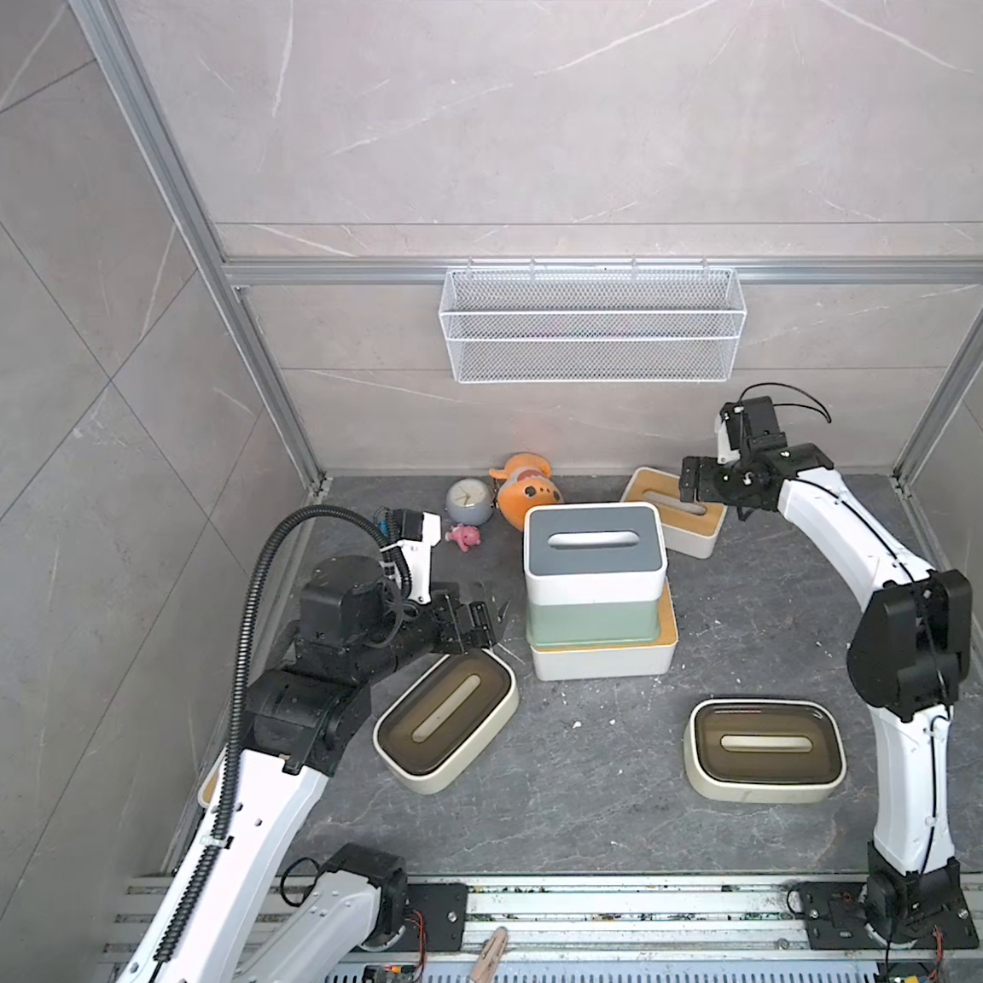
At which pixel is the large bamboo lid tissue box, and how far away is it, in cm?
(608, 660), 91.3 cm
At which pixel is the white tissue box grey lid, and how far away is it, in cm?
(597, 550), 79.9 cm
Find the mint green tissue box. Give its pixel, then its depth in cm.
(552, 624), 86.0 cm
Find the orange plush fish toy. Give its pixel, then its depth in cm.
(525, 482), 108.2 cm
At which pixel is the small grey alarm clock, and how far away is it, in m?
(469, 500), 1.133 m
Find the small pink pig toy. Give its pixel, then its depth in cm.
(467, 537), 110.1 cm
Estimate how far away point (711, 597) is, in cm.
104.9
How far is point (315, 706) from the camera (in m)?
0.47
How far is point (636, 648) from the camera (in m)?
0.90
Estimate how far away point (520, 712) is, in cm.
91.9
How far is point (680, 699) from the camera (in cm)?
93.9
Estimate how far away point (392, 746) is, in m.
0.82
